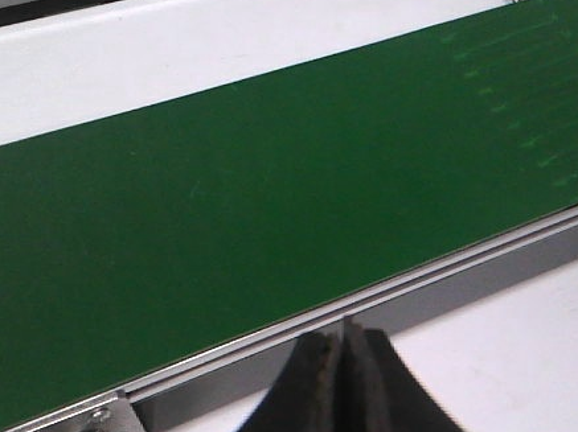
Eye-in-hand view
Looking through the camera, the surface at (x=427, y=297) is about thirty-four centimetres away.
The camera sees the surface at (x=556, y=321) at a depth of thirty-six centimetres.
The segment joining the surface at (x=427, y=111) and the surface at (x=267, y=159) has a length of nine centimetres.
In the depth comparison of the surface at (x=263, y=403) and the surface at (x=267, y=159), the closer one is the surface at (x=263, y=403).
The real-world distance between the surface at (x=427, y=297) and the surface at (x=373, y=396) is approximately twenty-five centimetres.
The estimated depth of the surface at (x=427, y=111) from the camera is thirty-six centimetres.
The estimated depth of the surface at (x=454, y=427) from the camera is eight centimetres.
